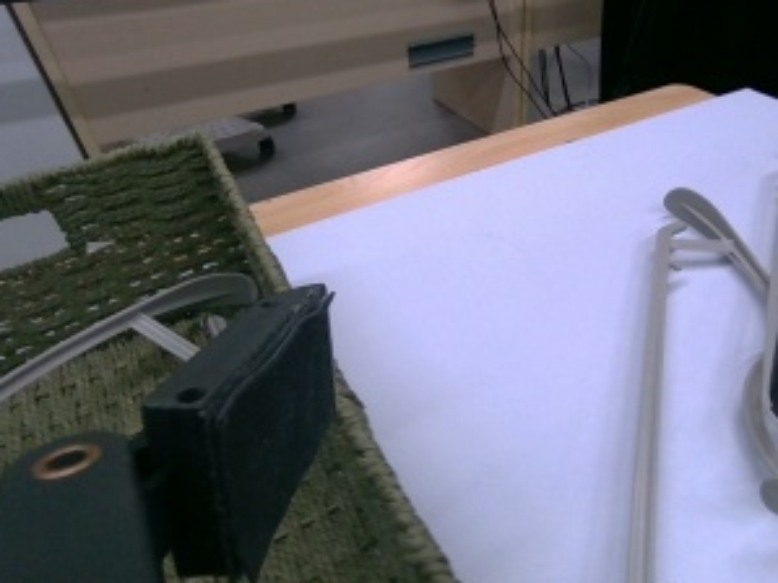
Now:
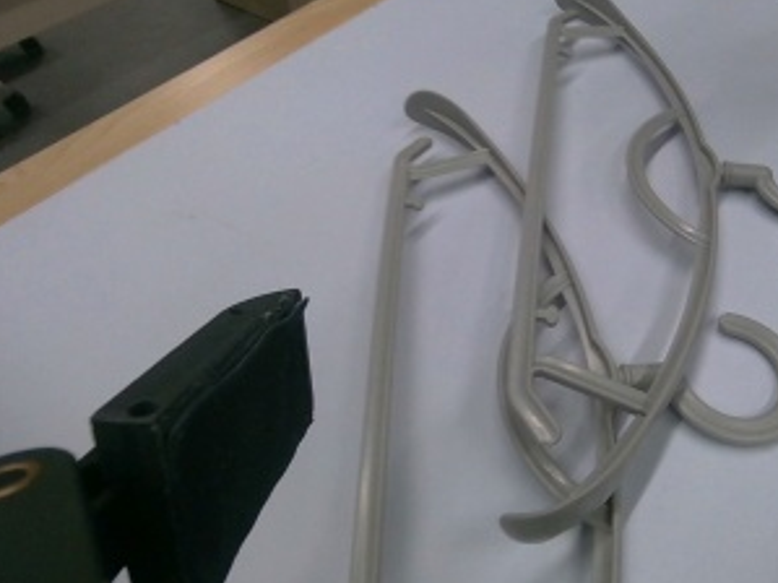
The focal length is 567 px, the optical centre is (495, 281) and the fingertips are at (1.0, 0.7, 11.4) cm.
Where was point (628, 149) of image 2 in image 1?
out of view
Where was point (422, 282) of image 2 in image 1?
[674, 324]
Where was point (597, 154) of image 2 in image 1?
out of view
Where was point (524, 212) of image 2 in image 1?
[769, 290]
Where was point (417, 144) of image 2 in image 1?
[677, 224]
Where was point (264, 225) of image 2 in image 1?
[545, 255]
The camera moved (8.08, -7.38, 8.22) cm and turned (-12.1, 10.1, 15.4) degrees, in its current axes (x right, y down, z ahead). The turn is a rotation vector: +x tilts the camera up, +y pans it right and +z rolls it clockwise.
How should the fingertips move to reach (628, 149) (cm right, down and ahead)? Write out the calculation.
In image 1: out of view, so can't triangulate
Depth ≈ 33.0 cm
Right of the camera = (x - centre x) * depth / focal length = (628 - 495) * 33.0 / 567 = 7.7 cm
Down from the camera = (y - centre y) * depth / focal length = (149 - 281) * 33.0 / 567 = -7.7 cm
Offset = (right, down, depth) - fingertips = (7.7, -7.7, 33.0) - (1.0, 0.7, 11.4) = (6.7, -8.4, 21.6) cm
Between the fingers? no
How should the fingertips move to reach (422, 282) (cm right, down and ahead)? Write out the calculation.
In image 1: (674, 324)
Lens distortion: small
With the camera's turn undone = (674, 324) rotated by (12.1, -10.1, -15.4) degrees = (560, 171)
Parallax in x = 560 - 422 = 138 px
Pixels from centre = 560 - 495 = 65 px
Depth = (focal length * move right - pixels from centre * move ahead) / parallax = (567 * 8.08 - 65 * 8.22) / 138 = (4581.36 - 534.3) / 138 = 4047.06 / 138 = 29.3 cm
Right of the camera = (x - centre x) * depth / focal length = (422 - 495) * 29.3 / 567 = -3.8 cm
Down from the camera = (y - centre y) * depth / focal length = (282 - 281) * 29.3 / 567 = 0.1 cm
Offset = (right, down, depth) - fingertips = (-3.8, 0.1, 29.3) - (1.0, 0.7, 11.4) = (-4.8, -0.6, 17.9) cm
Between the fingers? no
